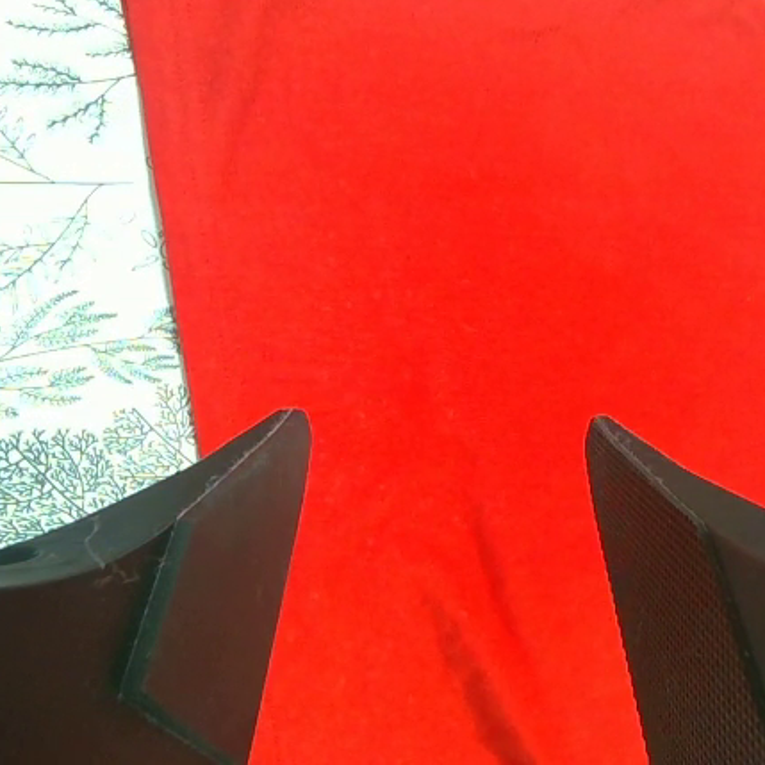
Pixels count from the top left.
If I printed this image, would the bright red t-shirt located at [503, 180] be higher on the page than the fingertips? Yes
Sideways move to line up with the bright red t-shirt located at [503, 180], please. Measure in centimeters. 2.5cm right
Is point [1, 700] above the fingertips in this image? No
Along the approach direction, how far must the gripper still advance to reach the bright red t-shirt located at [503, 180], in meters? About 0.171m
